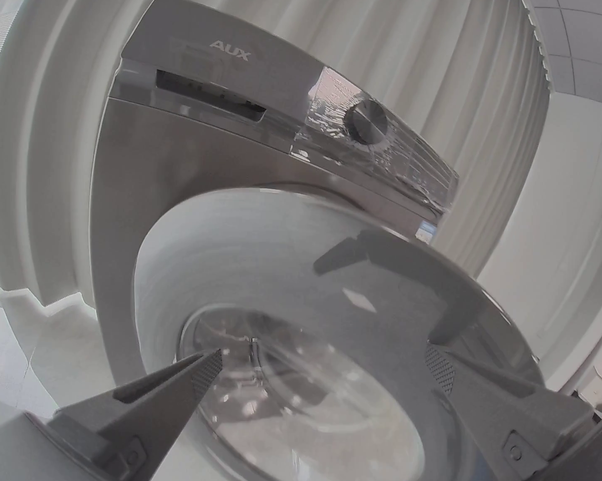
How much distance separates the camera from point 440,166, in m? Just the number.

0.35

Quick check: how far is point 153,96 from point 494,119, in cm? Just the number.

160

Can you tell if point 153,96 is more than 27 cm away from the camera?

No.

